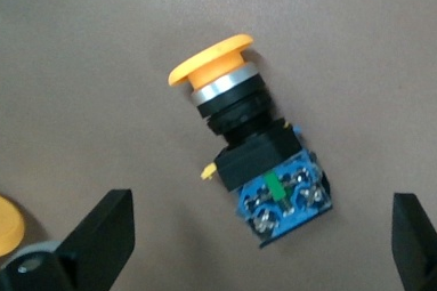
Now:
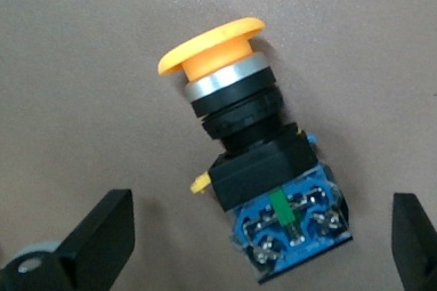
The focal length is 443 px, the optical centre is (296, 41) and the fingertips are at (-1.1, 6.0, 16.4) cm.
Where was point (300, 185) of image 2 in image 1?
[288, 167]
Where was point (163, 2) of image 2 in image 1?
[169, 25]
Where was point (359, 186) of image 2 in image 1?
[342, 168]
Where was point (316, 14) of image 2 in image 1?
[297, 26]
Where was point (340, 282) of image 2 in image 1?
[328, 246]
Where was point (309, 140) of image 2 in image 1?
[295, 132]
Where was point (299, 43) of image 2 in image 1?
[284, 52]
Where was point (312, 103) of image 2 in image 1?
[297, 100]
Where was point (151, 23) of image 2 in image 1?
[159, 43]
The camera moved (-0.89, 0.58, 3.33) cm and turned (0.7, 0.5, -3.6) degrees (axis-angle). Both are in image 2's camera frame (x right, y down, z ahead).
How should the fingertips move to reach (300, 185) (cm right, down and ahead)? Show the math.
In image 1: (288, 167)
Lens distortion: small
Corrected for the turn = (288, 167) rotated by (-0.7, -0.5, 3.6) degrees = (276, 172)
Disparity in x = 276 - 300 = -24 px
Pixels from centre = 276 - 296 = -20 px
Depth = (focal length * move right - pixels from centre * move ahead) / disparity = (443 * (-0.89) - (-20) * 3.33) / (-24) = (-394.27 - (-66.6)) / (-24) = -327.67 / (-24) = 13.7 cm
Right of the camera = (x - centre x) * depth / focal length = (300 - 296) * 13.7 / 443 = 0.1 cm
Down from the camera = (y - centre y) * depth / focal length = (185 - 41) * 13.7 / 443 = 4.5 cm
From the fingertips = (right, down, depth) - fingertips = (0.1, 4.5, 13.7) - (-1.1, 6.0, 16.4) = (1.2, -1.5, -2.7) cm
Is that point where the fingertips would close? no
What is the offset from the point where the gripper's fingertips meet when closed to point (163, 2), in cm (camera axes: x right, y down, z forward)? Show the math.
In image 1: (169, 25)
Lens distortion: small
Corrected for the turn = (169, 25) rotated by (-0.7, -0.5, 3.6) degrees = (166, 22)
Disparity in y = 22 - 2 = 20 px
Pixels from centre = 22 - 41 = -19 px
Depth = (focal length * move down - pixels from centre * move ahead) / disparity = (443 * 0.58 - (-19) * 3.33) / 20 = (256.94 - (-63.27)) / 20 = 320.21 / 20 = 16.0 cm
Right of the camera = (x - centre x) * depth / focal length = (163 - 296) * 16.0 / 443 = -4.8 cm
Down from the camera = (y - centre y) * depth / focal length = (2 - 41) * 16.0 / 443 = -1.4 cm
From the fingertips = (right, down, depth) - fingertips = (-4.8, -1.4, 16.0) - (-1.1, 6.0, 16.4) = (-3.7, -7.4, -0.4) cm
Is that point where the fingertips would close? no
